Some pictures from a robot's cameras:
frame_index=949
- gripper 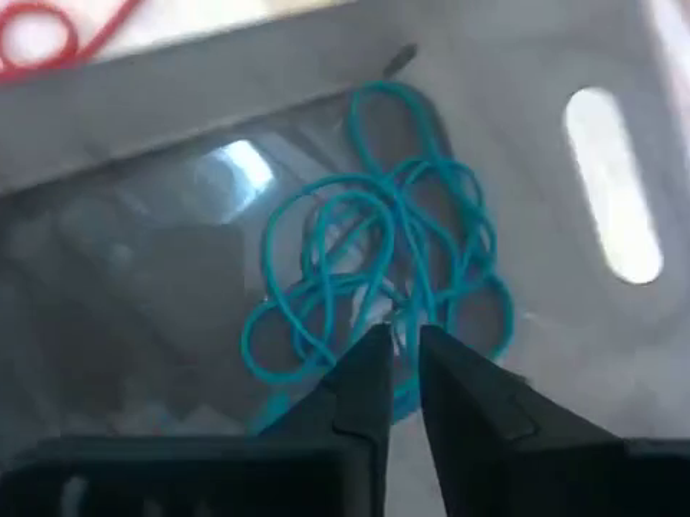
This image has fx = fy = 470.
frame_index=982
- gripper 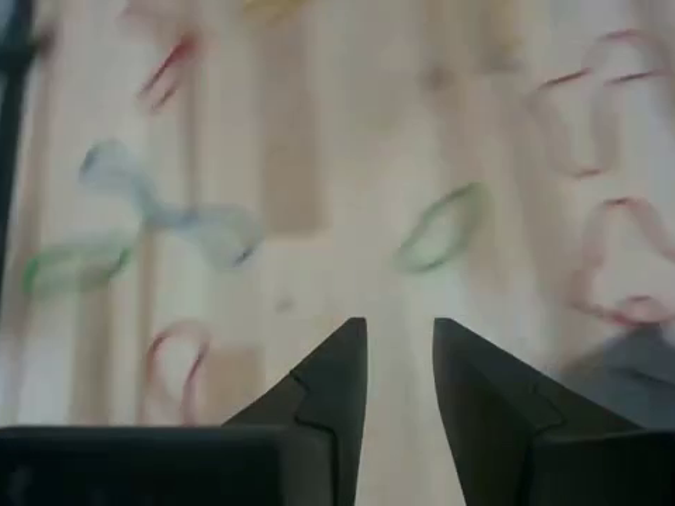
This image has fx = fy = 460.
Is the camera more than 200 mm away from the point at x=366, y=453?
Yes.
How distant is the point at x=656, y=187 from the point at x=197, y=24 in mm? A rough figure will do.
About 379 mm.
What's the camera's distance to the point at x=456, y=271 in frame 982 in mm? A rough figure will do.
About 306 mm.
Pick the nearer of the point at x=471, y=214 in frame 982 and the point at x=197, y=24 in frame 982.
The point at x=471, y=214 in frame 982.
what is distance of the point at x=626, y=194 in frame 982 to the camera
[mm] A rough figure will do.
About 313 mm.
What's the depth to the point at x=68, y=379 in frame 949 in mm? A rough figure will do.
About 142 mm.
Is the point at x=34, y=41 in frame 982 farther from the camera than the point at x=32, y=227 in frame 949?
Yes.
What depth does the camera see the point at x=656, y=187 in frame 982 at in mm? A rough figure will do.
About 313 mm.
